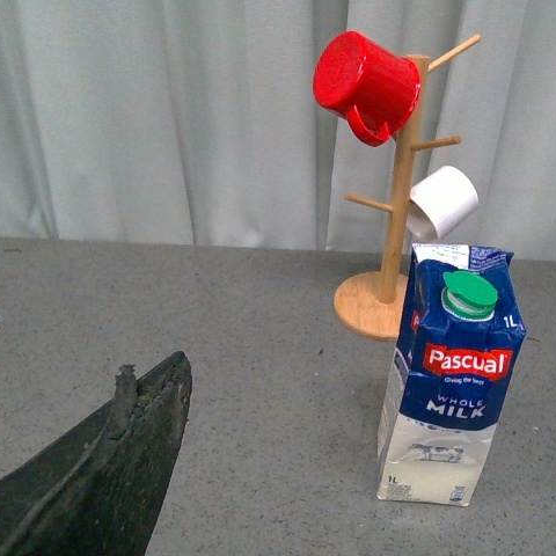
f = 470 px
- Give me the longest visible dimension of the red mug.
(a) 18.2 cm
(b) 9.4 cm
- (b)
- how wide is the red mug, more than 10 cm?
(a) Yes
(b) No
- (b)
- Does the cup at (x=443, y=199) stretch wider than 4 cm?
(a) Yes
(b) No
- (a)
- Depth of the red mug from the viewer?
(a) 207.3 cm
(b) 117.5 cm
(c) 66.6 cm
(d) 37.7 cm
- (d)
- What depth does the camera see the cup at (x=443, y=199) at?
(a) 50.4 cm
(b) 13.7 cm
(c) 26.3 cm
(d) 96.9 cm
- (a)
